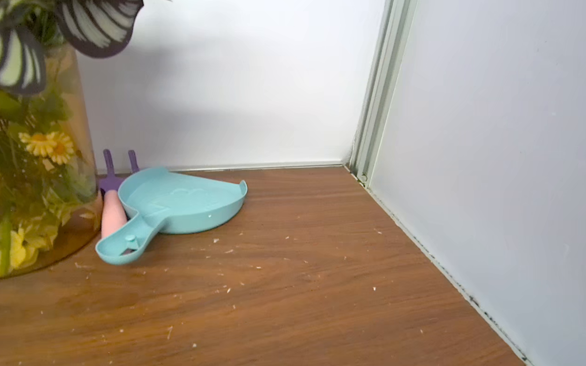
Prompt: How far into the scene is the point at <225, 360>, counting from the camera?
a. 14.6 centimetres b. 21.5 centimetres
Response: b. 21.5 centimetres

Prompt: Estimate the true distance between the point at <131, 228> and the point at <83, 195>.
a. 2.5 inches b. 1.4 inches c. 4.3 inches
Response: a. 2.5 inches

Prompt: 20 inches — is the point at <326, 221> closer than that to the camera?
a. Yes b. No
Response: a. Yes

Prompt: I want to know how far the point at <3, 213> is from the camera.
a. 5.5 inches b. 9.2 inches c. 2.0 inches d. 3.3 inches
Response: b. 9.2 inches

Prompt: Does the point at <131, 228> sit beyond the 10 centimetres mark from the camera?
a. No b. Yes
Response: b. Yes

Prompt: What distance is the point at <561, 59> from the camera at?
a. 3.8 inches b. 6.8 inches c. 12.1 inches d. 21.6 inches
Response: c. 12.1 inches

